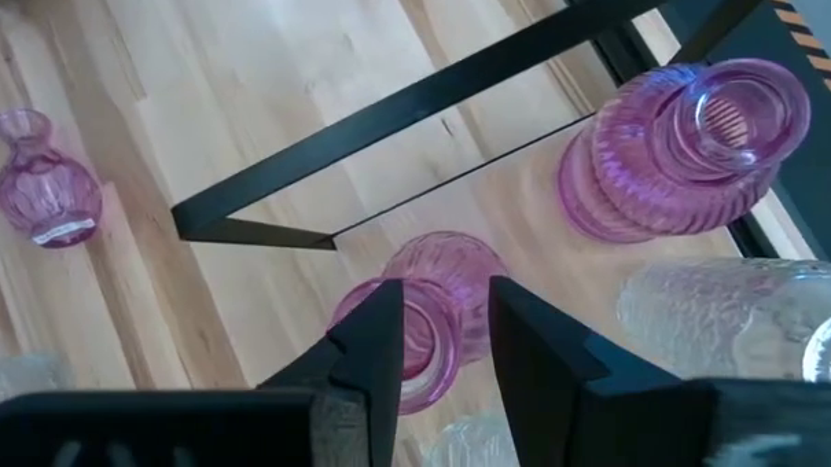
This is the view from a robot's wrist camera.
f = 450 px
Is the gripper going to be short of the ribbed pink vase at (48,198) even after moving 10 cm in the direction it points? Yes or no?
Yes
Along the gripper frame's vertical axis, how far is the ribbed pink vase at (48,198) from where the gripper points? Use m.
Go 0.038 m down.
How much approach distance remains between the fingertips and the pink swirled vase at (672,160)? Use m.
0.036 m along the approach axis.
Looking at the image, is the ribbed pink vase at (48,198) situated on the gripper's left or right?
That's left.
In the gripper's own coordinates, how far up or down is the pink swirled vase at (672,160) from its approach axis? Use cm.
It's 2.6 cm up in the gripper's frame.
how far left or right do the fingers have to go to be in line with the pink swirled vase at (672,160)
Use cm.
Should be 7.1 cm right.
